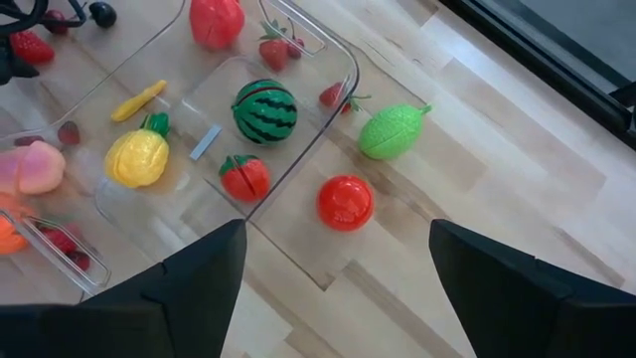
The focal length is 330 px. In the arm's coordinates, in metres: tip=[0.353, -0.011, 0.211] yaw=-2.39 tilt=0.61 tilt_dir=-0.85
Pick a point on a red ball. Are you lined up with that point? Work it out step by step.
Red ball: pixel (346, 202)
Going straight down, the gripper lands at: (323, 251)
Error right in the image ≈ 0.019 m
Error up in the image ≈ 0.042 m
Image right, in the arm's axes = (cos(yaw), sin(yaw)) = (cos(-2.39), sin(-2.39)) = (-0.731, -0.683)
Image up, in the arm's axes = (-sin(yaw), cos(yaw)) = (0.683, -0.731)
Move = error right × image right + error up × image up = 0.019 × (-0.731, -0.683) + 0.042 × (0.683, -0.731) = (0.015, -0.044) m
Goal = tip + move = (0.353, -0.011) + (0.015, -0.044) = (0.368, -0.055) m
Distance to move = √(0.015² + (-0.044)²) = 0.046 m
Lined up (within 0.02 m)? 0.046 ≥ 0.02, so no
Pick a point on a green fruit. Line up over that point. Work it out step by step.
Green fruit: pixel (391, 131)
Going straight down, the gripper lands at: (323, 251)
Error right in the image ≈ 0.063 m
Error up in the image ≈ 0.112 m
Image right, in the arm's axes = (cos(yaw), sin(yaw)) = (cos(-2.39), sin(-2.39)) = (-0.731, -0.683)
Image up, in the arm's axes = (-sin(yaw), cos(yaw)) = (0.683, -0.731)
Move = error right × image right + error up × image up = 0.063 × (-0.731, -0.683) + 0.112 × (0.683, -0.731) = (0.030, -0.125) m
Goal = tip + move = (0.353, -0.011) + (0.030, -0.125) = (0.383, -0.136) m
Distance to move = √(0.030² + (-0.125)²) = 0.129 m
Lined up to begin with (within 0.02 m)? 0.129 ≥ 0.02, so no
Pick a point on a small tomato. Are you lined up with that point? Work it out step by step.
Small tomato: pixel (244, 178)
Going straight down, the gripper lands at: (323, 251)
Error right in the image ≈ -0.074 m
Error up in the image ≈ 0.063 m
Image right, in the arm's axes = (cos(yaw), sin(yaw)) = (cos(-2.39), sin(-2.39)) = (-0.731, -0.683)
Image up, in the arm's axes = (-sin(yaw), cos(yaw)) = (0.683, -0.731)
Move = error right × image right + error up × image up = -0.074 × (-0.731, -0.683) + 0.063 × (0.683, -0.731) = (0.097, 0.004) m
Goal = tip + move = (0.353, -0.011) + (0.097, 0.004) = (0.450, -0.007) m
Distance to move = √(0.097² + 0.004²) = 0.097 m
Lined up (within 0.02 m)? 0.097 ≥ 0.02, so no
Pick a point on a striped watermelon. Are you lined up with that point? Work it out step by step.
Striped watermelon: pixel (264, 110)
Going straight down, the gripper lands at: (323, 251)
Error right in the image ≈ -0.057 m
Error up in the image ≈ 0.125 m
Image right, in the arm's axes = (cos(yaw), sin(yaw)) = (cos(-2.39), sin(-2.39)) = (-0.731, -0.683)
Image up, in the arm's axes = (-sin(yaw), cos(yaw)) = (0.683, -0.731)
Move = error right × image right + error up × image up = -0.057 × (-0.731, -0.683) + 0.125 × (0.683, -0.731) = (0.127, -0.052) m
Goal = tip + move = (0.353, -0.011) + (0.127, -0.052) = (0.480, -0.063) m
Distance to move = √(0.127² + (-0.052)²) = 0.137 m
Lined up (within 0.02 m)? 0.137 ≥ 0.02, so no
